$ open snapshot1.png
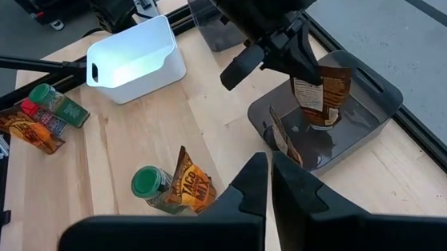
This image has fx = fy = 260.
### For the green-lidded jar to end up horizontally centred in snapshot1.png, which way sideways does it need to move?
Right

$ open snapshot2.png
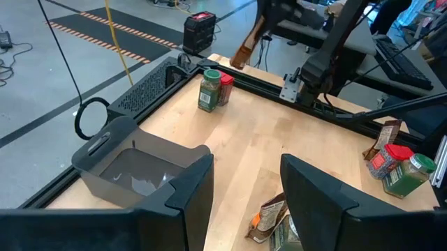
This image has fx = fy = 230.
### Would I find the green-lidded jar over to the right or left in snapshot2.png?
Right

